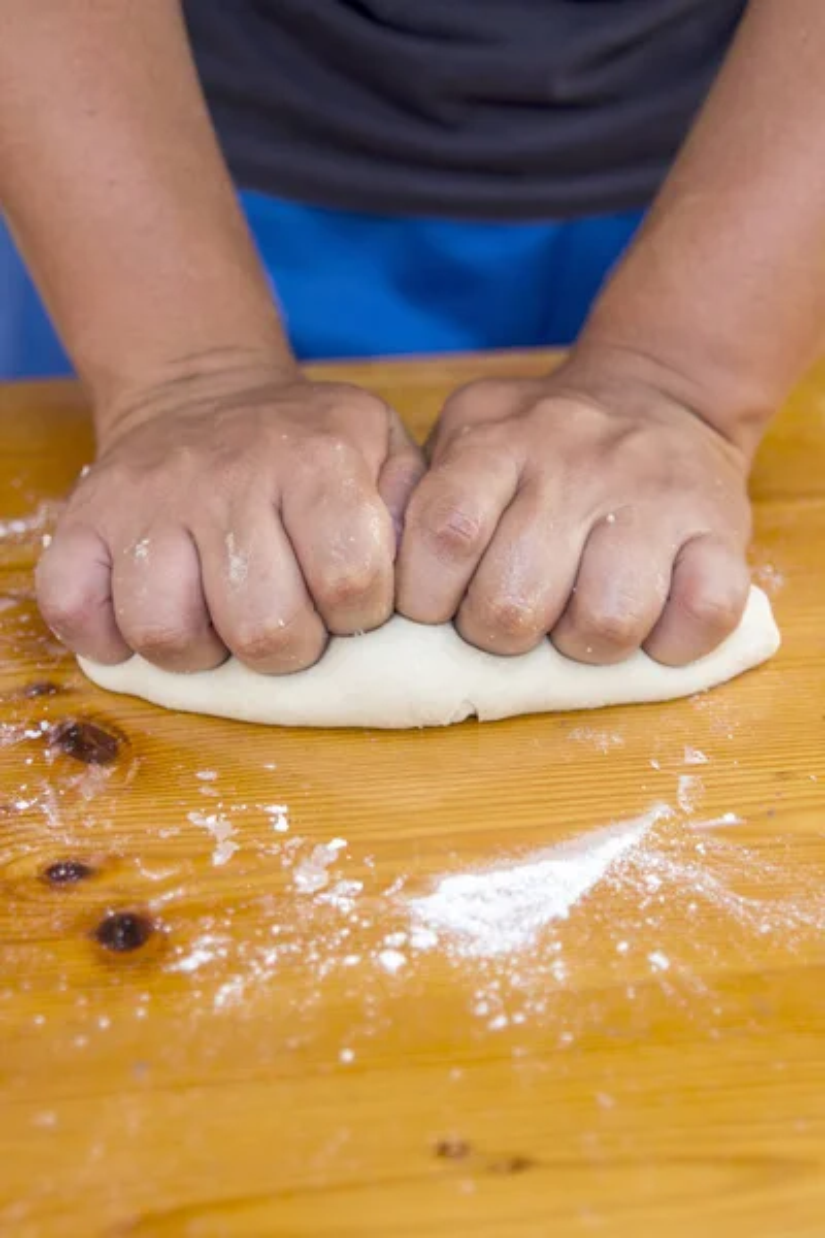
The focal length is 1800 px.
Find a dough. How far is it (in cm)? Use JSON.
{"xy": [434, 681], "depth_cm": 47.1}
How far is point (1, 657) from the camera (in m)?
0.50
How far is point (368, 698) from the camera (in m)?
0.47
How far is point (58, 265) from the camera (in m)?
0.53
